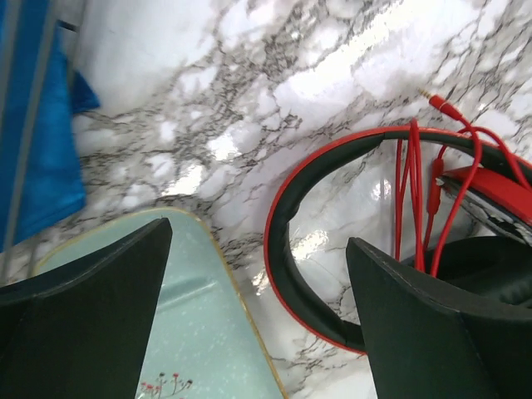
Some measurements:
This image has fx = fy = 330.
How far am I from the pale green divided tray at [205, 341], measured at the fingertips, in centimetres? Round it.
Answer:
14 cm
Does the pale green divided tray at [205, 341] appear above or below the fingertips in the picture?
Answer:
below
